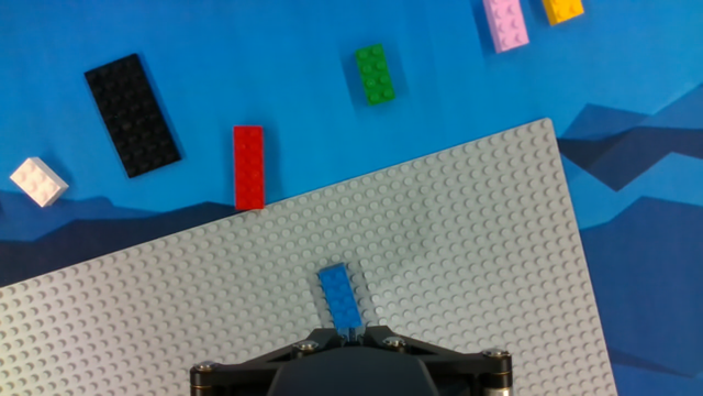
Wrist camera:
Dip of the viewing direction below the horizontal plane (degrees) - 82°
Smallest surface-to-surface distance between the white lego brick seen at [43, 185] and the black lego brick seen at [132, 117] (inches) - 1.4 in
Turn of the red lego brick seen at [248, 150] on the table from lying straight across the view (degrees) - 90°
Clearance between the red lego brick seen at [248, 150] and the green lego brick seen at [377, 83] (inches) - 2.4 in
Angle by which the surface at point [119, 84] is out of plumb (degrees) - 89°
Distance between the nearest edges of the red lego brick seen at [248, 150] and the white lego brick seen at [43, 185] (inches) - 3.8 in
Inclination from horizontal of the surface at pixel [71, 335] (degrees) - 2°
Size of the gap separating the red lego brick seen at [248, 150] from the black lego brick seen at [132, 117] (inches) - 1.3 in
